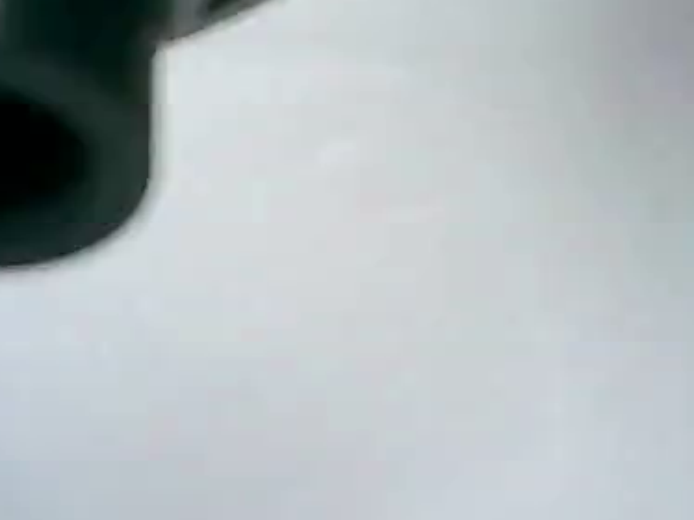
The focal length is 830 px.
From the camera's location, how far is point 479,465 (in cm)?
22.2

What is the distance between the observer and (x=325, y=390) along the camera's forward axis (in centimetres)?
21.2

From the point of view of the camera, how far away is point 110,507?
0.731 ft

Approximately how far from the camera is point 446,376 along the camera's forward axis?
212 mm

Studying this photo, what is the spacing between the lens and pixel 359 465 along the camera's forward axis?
22.1cm

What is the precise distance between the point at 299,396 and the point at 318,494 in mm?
31

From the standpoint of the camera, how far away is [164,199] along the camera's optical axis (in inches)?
7.57

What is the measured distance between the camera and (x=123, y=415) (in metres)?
0.21

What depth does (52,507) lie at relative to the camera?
0.22 m

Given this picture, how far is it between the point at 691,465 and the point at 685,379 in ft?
0.09

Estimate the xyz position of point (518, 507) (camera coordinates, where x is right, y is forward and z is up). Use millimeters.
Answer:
(47, 228, -68)

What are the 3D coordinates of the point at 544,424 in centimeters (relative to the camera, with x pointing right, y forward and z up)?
(5.2, 21.8, -4.3)

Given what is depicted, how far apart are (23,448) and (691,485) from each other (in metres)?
0.18

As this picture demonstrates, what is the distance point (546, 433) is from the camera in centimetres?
21.9

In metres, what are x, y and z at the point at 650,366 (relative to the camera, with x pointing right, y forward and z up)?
(0.077, 0.213, -0.027)
